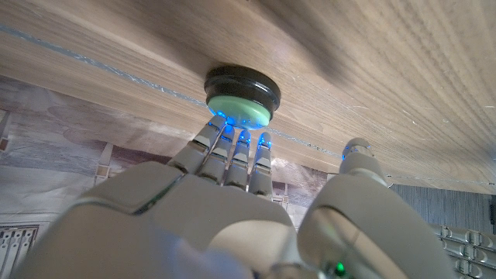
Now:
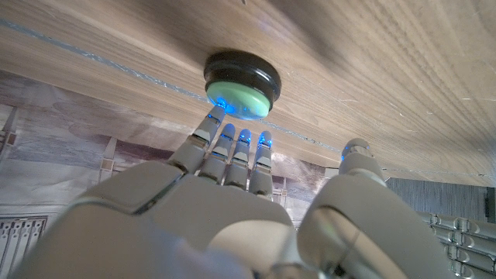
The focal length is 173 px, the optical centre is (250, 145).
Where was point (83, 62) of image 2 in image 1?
[76, 65]
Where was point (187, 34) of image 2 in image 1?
[184, 35]
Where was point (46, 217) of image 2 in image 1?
[38, 226]
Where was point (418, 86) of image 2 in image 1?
[437, 92]
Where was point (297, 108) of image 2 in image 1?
[302, 115]
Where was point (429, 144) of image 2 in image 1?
[440, 152]
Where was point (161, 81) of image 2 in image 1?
[158, 86]
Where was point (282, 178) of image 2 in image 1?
[283, 184]
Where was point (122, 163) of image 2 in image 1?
[118, 170]
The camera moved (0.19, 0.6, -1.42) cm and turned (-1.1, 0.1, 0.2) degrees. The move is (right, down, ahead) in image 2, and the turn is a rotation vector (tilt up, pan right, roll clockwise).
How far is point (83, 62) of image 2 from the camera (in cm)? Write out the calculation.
Same point in image 1: (76, 65)
Lens distortion: small, but non-square pixels can throw off triangulation
Estimated depth ≈ 23.5 cm
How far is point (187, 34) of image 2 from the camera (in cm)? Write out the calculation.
Same point in image 1: (184, 35)
Lens distortion: small, but non-square pixels can throw off triangulation
Estimated depth ≈ 14.6 cm
